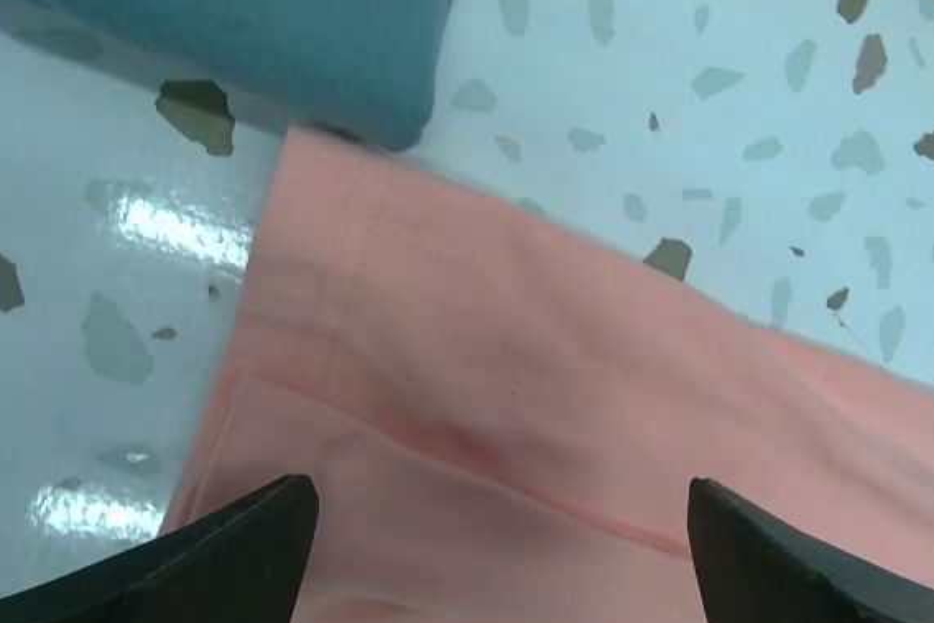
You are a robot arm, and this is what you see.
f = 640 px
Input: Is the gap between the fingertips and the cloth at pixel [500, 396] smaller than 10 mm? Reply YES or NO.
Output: NO
